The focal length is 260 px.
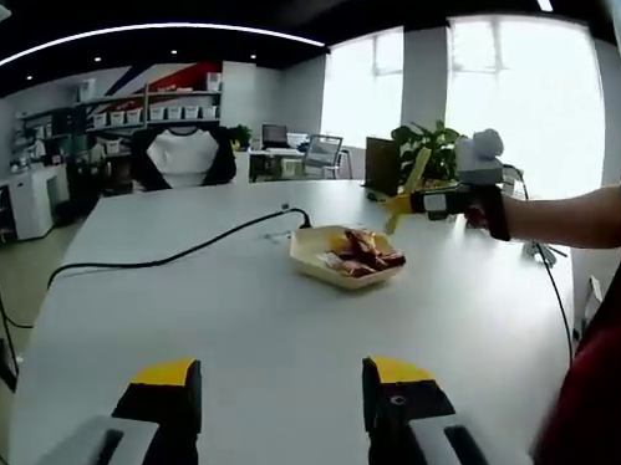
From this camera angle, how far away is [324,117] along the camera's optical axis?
397.1 centimetres

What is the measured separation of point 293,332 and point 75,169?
12.851 ft

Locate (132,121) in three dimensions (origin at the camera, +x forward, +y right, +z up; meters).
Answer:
(3.424, -2.969, 1.975)

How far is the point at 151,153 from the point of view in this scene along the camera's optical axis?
89.8 centimetres

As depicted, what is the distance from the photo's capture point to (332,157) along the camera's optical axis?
2792mm

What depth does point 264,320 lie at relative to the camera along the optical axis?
0.306m

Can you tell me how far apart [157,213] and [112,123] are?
431.3 centimetres

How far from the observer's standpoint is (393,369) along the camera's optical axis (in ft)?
0.305

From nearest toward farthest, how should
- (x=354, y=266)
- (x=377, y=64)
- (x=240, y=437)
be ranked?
1. (x=240, y=437)
2. (x=354, y=266)
3. (x=377, y=64)

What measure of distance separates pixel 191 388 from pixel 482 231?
99.8cm

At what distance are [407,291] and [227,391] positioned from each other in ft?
1.037

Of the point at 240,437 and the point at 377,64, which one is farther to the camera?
the point at 377,64

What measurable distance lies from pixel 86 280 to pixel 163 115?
4529 millimetres

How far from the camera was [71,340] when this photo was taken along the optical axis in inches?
7.58

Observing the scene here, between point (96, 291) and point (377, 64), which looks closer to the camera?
point (96, 291)

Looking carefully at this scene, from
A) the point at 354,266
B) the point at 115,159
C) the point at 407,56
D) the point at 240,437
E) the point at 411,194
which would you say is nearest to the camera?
the point at 240,437

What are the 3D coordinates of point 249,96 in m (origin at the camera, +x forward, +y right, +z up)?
(4.412, -1.096, 2.611)

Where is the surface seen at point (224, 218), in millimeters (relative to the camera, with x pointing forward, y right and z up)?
(641, -217, 38)

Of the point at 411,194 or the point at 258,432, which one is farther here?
the point at 411,194

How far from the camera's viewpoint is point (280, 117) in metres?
4.907

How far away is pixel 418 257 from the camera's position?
0.537m

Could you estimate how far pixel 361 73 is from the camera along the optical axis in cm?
315.5

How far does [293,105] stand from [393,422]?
517.9 centimetres
